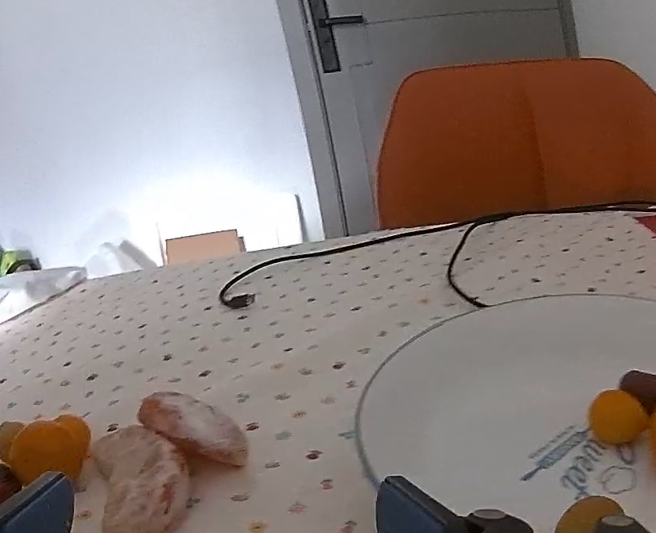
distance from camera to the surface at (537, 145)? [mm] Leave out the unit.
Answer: 790
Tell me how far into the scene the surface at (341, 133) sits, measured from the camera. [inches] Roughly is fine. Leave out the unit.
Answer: 69
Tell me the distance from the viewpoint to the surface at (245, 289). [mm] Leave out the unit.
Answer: 513
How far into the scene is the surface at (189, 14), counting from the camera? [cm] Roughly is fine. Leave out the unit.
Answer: 165
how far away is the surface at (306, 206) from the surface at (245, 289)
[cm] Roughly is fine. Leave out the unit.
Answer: 133
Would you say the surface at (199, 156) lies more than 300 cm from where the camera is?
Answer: nope
